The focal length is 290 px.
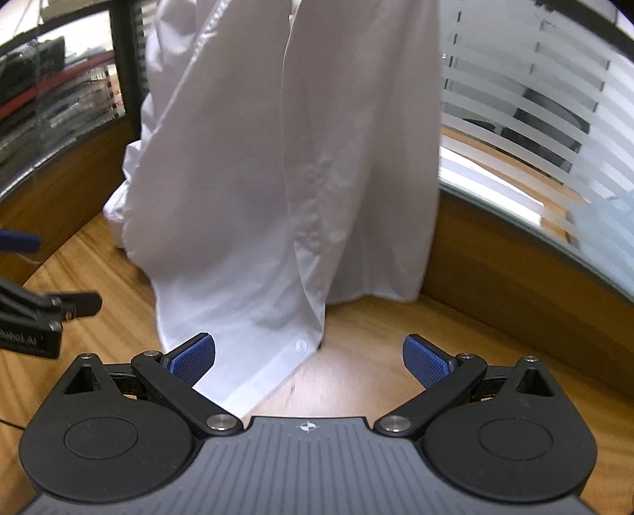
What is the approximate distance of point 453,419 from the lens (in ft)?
0.183

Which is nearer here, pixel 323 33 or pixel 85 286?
pixel 323 33

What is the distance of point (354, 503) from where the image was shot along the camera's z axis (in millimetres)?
37

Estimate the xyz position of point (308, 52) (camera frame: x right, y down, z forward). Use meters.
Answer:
(-0.008, -0.127, 0.136)

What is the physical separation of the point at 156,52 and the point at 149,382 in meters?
0.342

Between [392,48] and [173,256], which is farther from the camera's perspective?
[173,256]

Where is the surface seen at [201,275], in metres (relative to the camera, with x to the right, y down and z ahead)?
(-0.132, 0.003, 0.305)

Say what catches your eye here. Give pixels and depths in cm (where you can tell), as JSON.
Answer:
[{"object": "glass partition", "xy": [535, 99]}, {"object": "wooden desk", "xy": [357, 357], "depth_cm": 28.8}]

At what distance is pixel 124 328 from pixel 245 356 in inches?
6.22

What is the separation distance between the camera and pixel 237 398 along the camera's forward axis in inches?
9.84

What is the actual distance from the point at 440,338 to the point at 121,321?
372mm

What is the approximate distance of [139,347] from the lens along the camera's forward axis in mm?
274

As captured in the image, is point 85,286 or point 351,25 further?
point 85,286

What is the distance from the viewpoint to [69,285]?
12.51 inches

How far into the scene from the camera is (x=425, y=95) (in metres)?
0.157

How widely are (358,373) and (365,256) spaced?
11.6 cm

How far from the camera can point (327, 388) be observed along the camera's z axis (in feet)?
0.871

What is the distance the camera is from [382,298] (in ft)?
1.078
